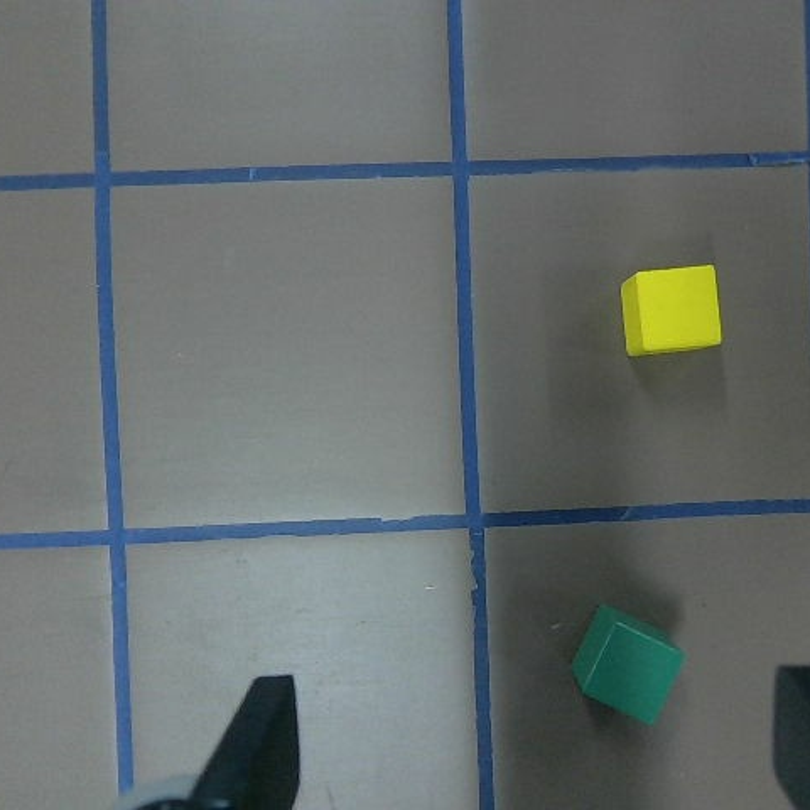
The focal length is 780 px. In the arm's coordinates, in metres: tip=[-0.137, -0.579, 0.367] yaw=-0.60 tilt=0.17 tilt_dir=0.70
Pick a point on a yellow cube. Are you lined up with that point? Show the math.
Yellow cube: at (669, 304)
Going straight down, the gripper lands at: (469, 520)
Gap right in the image ~ 0.125 m
Gap up in the image ~ 0.135 m
Image right, in the arm's axes = (cos(yaw), sin(yaw)) = (cos(-0.60), sin(-0.60)) = (0.825, -0.565)
Image up, in the arm's axes = (-sin(yaw), cos(yaw)) = (0.565, 0.825)
Move = gap right * image right + gap up * image up = 0.125 * (0.825, -0.565) + 0.135 * (0.565, 0.825) = (0.179, 0.041) m
New position = tip + move = (-0.137, -0.579) + (0.179, 0.041) = (0.042, -0.538) m
Length of the move = sqrt(0.179**2 + 0.041**2) = 0.184 m
Lined up (within 0.02 m)? 0.184 >= 0.02, so no
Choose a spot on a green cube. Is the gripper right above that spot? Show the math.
Green cube: at (626, 662)
Going straight down, the gripper lands at: (469, 520)
Gap right in the image ~ 0.093 m
Gap up in the image ~ -0.084 m
Image right, in the arm's axes = (cos(yaw), sin(yaw)) = (cos(-0.60), sin(-0.60)) = (0.825, -0.565)
Image up, in the arm's axes = (-sin(yaw), cos(yaw)) = (0.565, 0.825)
Move = gap right * image right + gap up * image up = 0.093 * (0.825, -0.565) + (-0.084) * (0.565, 0.825) = (0.029, -0.122) m
New position = tip + move = (-0.137, -0.579) + (0.029, -0.122) = (-0.108, -0.701) m
Length of the move = sqrt(0.029**2 + (-0.122)**2) = 0.125 m
Lined up (within 0.02 m)? 0.125 >= 0.02, so no
